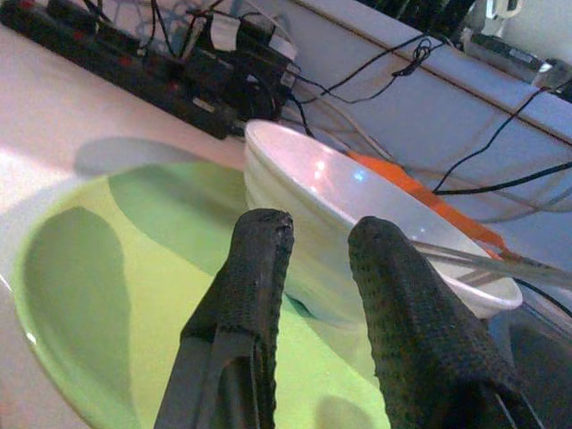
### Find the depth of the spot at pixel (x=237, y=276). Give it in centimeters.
7.0 centimeters

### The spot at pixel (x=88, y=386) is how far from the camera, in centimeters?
9.7 centimeters

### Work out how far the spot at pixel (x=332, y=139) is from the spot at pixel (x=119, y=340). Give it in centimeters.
54.4 centimeters

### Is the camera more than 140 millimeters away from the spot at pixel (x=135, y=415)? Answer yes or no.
No

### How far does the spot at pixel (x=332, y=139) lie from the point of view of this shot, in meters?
0.618 meters

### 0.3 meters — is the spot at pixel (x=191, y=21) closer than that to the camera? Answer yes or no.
No

